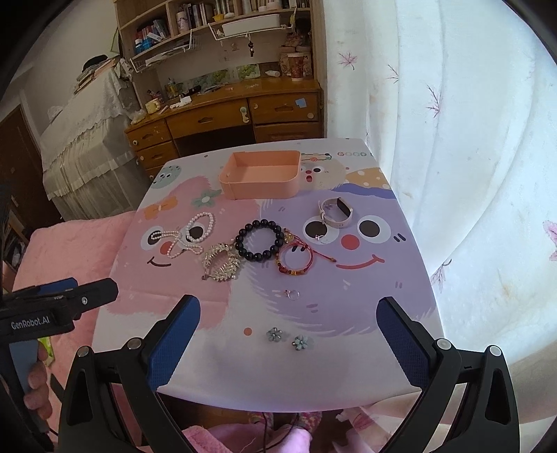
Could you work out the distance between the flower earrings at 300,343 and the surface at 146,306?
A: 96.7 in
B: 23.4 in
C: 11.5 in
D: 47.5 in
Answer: C: 11.5 in
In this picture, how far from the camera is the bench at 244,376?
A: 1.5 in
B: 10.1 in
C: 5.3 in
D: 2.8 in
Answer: B: 10.1 in
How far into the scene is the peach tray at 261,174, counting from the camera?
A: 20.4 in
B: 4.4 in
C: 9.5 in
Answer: A: 20.4 in
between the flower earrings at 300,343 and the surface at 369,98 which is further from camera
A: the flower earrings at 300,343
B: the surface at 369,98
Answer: B: the surface at 369,98
